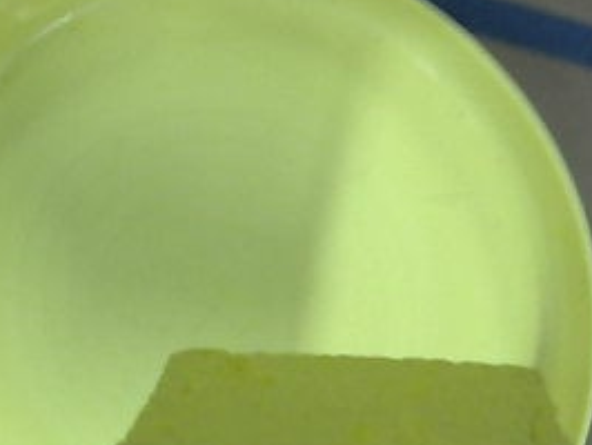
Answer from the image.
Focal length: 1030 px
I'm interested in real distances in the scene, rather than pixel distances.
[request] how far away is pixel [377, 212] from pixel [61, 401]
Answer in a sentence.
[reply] I get 11 centimetres.
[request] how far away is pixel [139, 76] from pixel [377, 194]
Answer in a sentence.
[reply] I get 7 centimetres.
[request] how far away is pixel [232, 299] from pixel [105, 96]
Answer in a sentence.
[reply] I get 7 centimetres.
